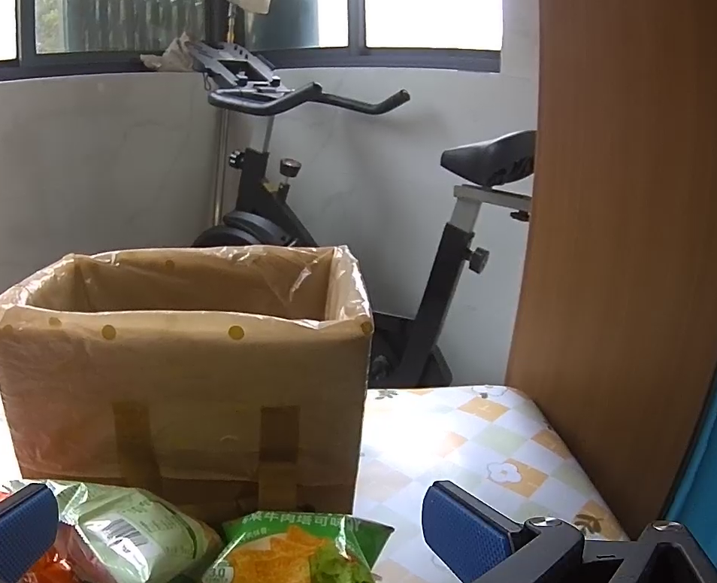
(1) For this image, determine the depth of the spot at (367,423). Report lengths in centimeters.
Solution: 68.3 centimeters
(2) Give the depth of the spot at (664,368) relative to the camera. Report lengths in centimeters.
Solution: 70.8 centimeters
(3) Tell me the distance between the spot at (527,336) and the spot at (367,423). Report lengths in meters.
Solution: 0.287 meters
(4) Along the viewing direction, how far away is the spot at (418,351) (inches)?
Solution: 50.4 inches
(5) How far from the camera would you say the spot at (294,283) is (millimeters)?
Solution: 567 millimeters
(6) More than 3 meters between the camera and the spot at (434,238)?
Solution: no
